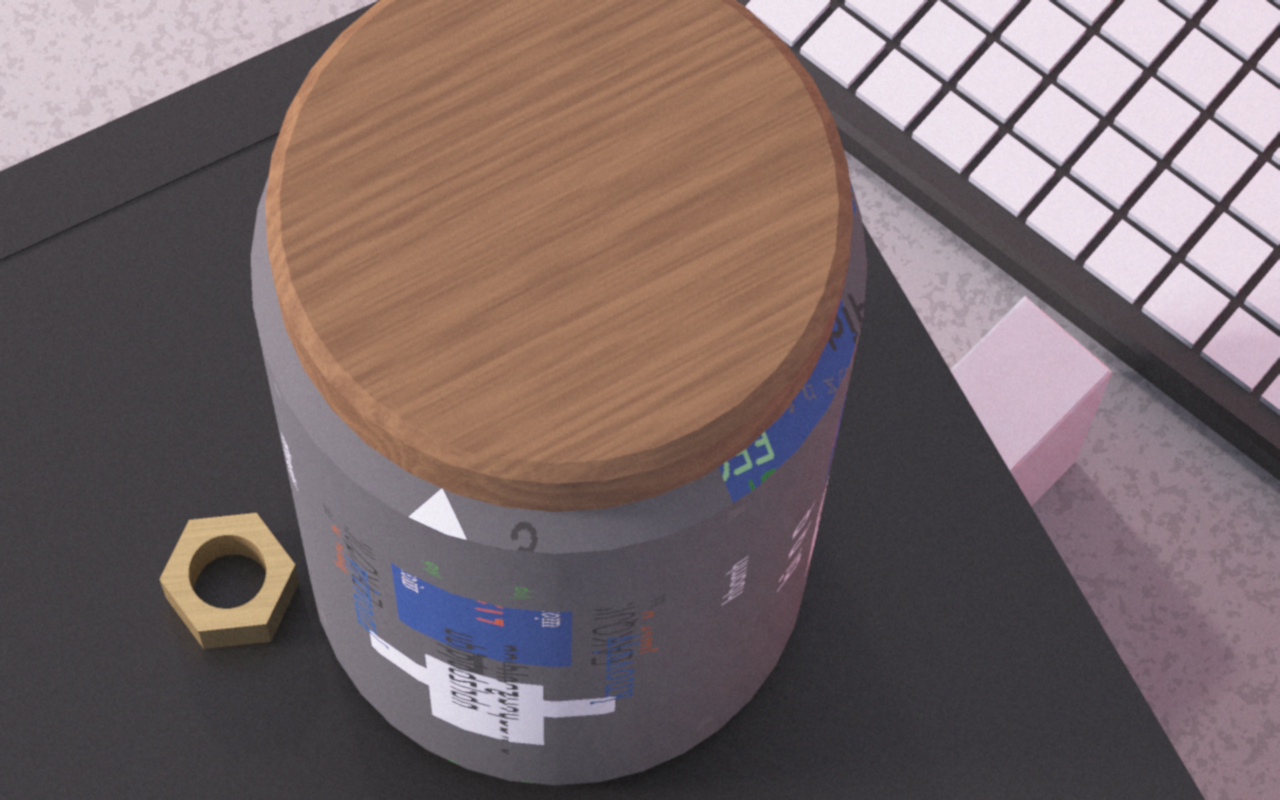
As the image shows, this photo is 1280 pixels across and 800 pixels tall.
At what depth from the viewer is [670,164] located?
459mm

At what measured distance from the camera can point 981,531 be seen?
59.5cm

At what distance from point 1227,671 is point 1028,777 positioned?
326 mm

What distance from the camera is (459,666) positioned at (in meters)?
0.517

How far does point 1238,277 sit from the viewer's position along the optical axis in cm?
91.5

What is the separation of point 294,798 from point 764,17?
1.342 feet

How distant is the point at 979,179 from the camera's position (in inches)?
36.34

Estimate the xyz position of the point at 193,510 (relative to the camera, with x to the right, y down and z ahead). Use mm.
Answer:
(-75, 19, 593)

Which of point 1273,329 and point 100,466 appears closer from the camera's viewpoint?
point 100,466

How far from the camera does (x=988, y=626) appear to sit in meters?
0.589

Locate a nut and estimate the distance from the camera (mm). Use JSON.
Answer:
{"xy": [216, 544], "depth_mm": 584}

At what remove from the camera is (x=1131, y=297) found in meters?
0.912

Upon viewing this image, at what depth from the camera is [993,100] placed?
0.931 meters

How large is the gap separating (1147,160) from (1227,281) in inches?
1.54

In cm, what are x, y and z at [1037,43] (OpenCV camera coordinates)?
(10.6, -9.5, 93.7)

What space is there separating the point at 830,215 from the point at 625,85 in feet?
0.106

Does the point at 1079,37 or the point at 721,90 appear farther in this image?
the point at 1079,37

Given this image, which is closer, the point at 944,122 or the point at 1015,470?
the point at 1015,470
